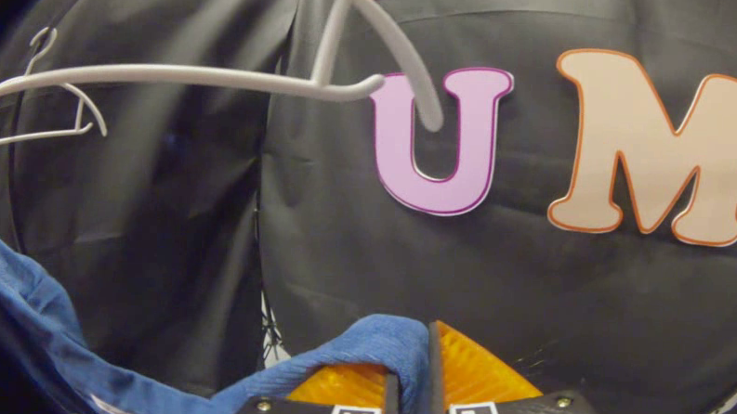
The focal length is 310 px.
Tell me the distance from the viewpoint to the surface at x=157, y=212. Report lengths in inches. 21.2 in
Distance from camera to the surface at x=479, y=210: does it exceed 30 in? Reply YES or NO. NO
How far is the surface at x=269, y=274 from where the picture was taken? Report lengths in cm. 77.5 cm
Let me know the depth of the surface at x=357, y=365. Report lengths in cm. 9.8 cm
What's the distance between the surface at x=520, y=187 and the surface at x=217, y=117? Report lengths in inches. 25.7 in
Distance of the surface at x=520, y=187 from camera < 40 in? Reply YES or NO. YES
